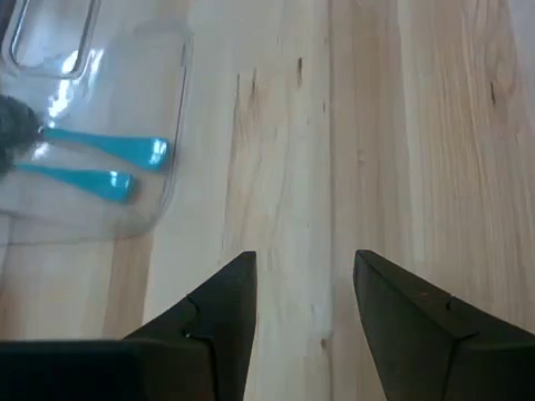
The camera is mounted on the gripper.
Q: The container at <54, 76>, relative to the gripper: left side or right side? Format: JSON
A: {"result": "left"}
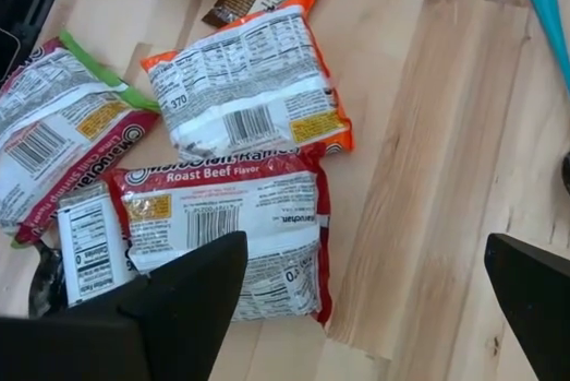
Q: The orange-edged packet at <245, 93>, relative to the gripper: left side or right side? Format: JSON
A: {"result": "left"}
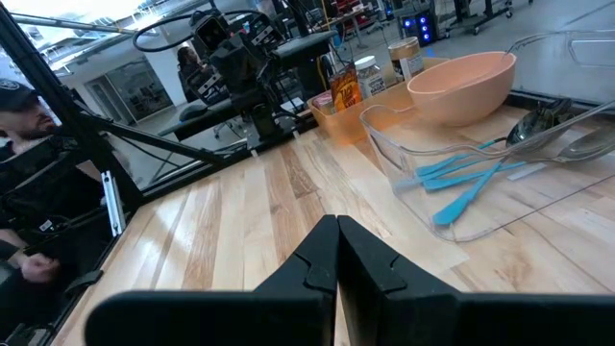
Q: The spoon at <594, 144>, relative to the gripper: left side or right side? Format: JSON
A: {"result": "right"}
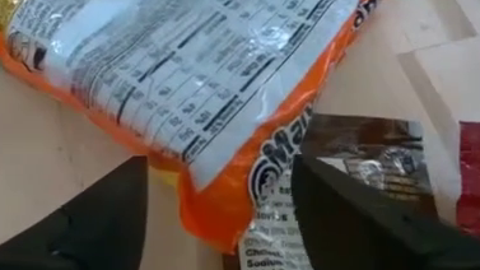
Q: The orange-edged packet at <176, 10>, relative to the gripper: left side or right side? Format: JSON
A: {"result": "left"}
